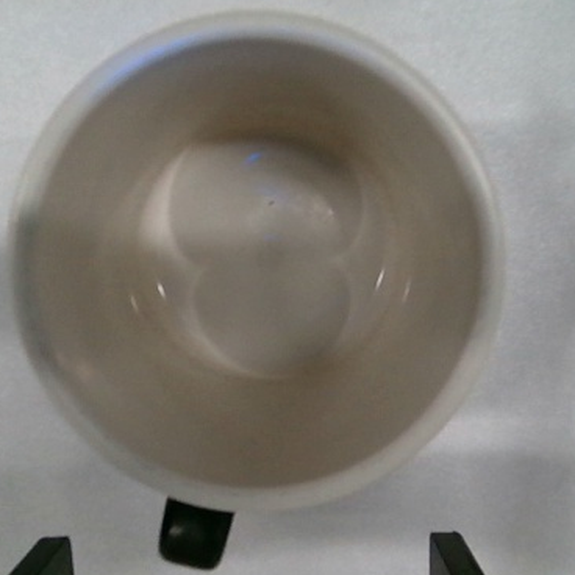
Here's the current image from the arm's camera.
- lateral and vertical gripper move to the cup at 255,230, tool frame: left: 0.1 cm / up: 8.5 cm
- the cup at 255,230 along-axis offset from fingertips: 4.2 cm
